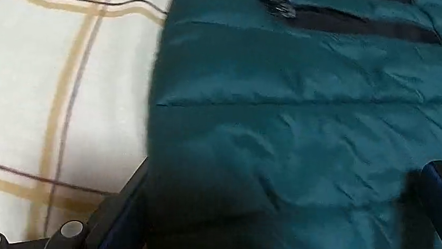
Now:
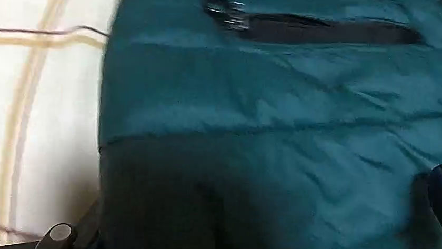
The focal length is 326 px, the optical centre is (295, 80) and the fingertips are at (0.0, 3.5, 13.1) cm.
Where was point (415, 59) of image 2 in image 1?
[437, 55]
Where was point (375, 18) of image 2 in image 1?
[402, 19]
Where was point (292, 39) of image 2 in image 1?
[332, 29]
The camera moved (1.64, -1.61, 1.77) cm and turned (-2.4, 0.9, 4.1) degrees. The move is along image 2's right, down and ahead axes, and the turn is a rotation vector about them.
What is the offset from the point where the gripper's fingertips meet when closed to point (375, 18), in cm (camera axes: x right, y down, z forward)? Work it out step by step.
Match in image 1: (402, 19)
Lens distortion: too large to triangulate
Estimated depth ≈ 16.6 cm
Right of the camera ≈ 4.3 cm
Down from the camera ≈ -3.3 cm
From the fingertips = (right, down, depth) - fingertips = (4.3, -3.3, 16.6) - (0.0, 3.5, 13.1) = (4.3, -6.8, 3.5) cm
Would the fingertips close on that exact spot? no
